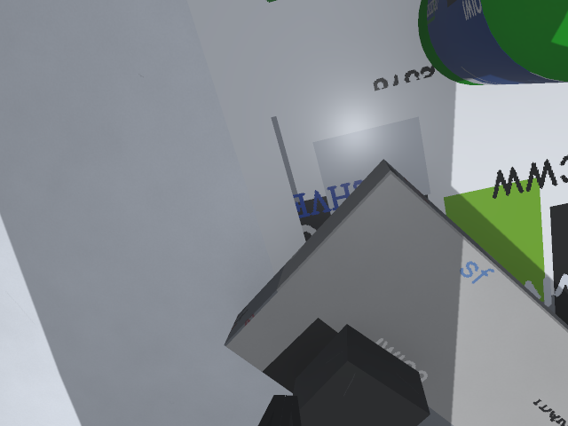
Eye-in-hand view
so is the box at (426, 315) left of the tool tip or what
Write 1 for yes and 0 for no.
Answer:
0
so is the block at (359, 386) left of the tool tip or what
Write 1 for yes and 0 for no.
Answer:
0
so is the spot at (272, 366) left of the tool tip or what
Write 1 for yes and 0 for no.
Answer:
1
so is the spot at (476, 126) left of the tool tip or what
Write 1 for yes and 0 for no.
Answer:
0
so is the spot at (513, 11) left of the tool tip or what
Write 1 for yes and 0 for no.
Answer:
0
